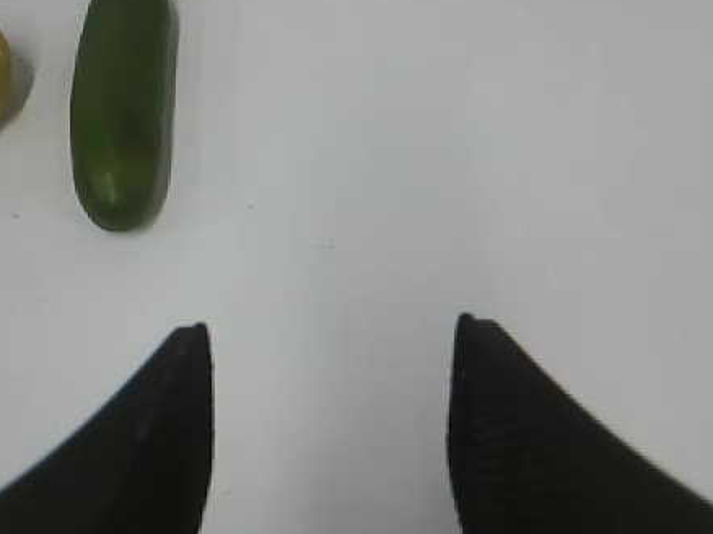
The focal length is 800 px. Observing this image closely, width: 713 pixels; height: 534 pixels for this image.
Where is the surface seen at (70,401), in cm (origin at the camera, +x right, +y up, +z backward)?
(-12.3, -5.7, -34.7)

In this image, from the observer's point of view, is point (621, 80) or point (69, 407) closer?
point (69, 407)

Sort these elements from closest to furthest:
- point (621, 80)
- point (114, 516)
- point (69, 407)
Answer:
1. point (114, 516)
2. point (69, 407)
3. point (621, 80)

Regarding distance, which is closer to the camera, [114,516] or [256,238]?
[114,516]

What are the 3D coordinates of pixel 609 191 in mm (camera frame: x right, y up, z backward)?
(131, 39, -416)

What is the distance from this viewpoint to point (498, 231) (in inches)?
15.78

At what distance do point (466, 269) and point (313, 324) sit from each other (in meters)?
0.080

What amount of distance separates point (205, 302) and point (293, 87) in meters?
0.143

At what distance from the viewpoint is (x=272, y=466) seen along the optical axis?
337mm

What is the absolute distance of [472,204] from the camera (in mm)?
409

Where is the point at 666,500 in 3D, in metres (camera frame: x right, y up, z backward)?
(0.029, -0.021, -0.077)

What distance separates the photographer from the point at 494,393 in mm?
98

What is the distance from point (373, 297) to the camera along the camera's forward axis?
1.243 ft

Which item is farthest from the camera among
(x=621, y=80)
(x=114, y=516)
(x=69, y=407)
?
(x=621, y=80)

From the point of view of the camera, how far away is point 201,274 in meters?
0.382

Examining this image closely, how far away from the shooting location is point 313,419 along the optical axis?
0.348 m

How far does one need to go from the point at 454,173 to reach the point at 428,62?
82mm

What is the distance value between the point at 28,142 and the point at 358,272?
0.626 feet

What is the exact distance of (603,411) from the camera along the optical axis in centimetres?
35.5

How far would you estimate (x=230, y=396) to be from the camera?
0.351m

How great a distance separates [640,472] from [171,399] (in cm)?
5.1

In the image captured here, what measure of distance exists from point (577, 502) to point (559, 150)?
0.373 meters

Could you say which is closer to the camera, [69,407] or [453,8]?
[69,407]
